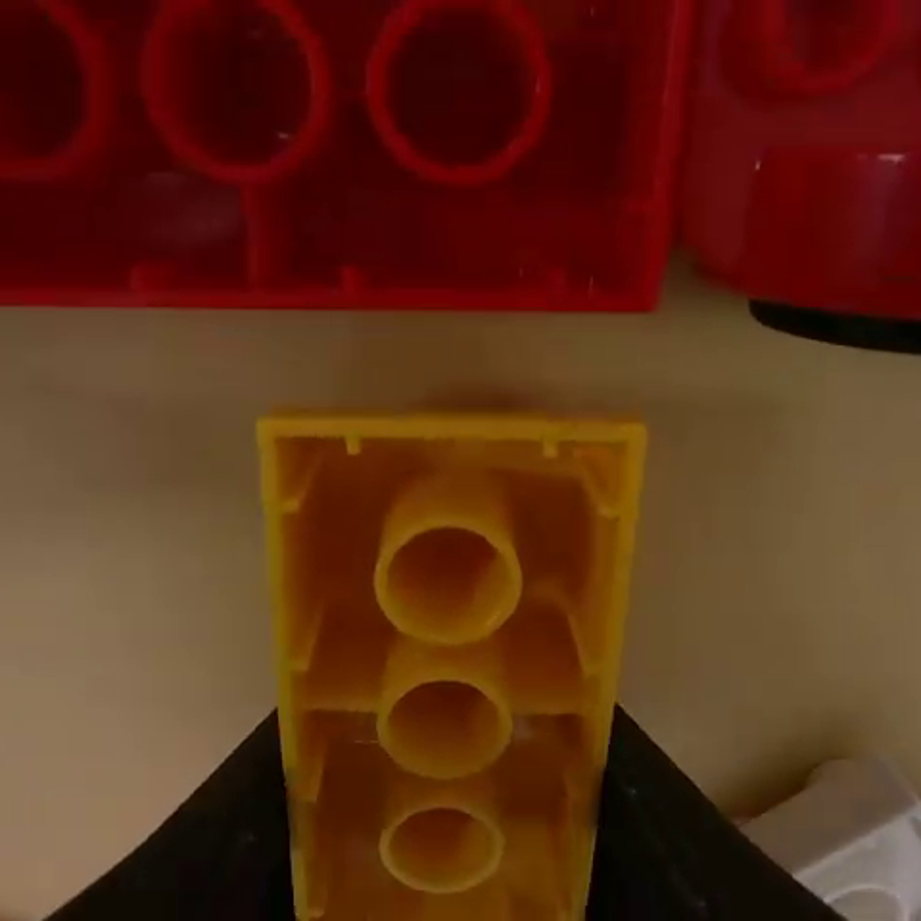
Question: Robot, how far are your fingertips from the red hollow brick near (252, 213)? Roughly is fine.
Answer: About 7 cm

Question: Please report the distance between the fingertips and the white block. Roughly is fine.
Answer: About 6 cm

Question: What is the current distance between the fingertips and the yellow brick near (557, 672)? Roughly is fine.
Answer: About 3 cm

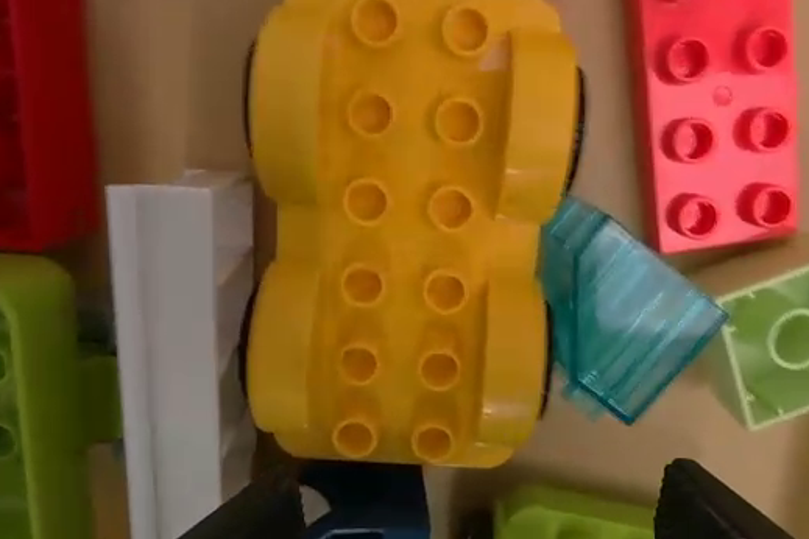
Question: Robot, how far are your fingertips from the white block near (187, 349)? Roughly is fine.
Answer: About 6 cm

